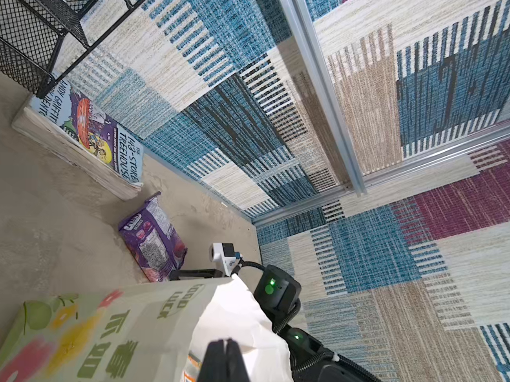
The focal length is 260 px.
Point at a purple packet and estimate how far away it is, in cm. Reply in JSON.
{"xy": [155, 244], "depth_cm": 47.2}
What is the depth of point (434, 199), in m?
0.743
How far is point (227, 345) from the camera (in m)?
0.089
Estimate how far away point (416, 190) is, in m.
0.775
